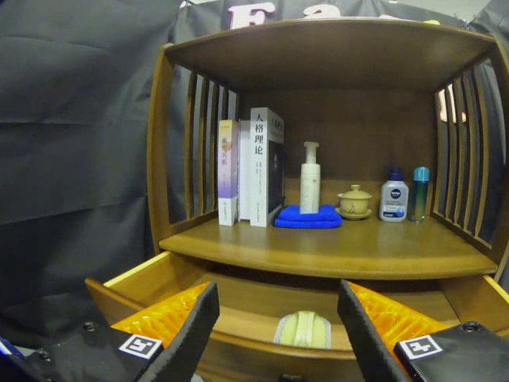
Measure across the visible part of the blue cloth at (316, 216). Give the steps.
Actual size ≈ 12.9 cm
Endpoints: (277, 216), (340, 216)
Size in pixels = 340 - 277 = 63 px
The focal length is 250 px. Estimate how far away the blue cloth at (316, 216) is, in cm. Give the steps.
Distance from the camera = focal length × actual size / size in pixels = 250 × 12.9 / 63 = 51.2 cm
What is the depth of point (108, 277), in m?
0.725
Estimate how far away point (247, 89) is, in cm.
58.8
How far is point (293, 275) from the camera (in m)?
0.473
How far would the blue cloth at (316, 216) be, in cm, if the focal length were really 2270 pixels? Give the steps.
Distance from the camera = focal length × actual size / size in pixels = 2270 × 12.9 / 63 = 464.8 cm
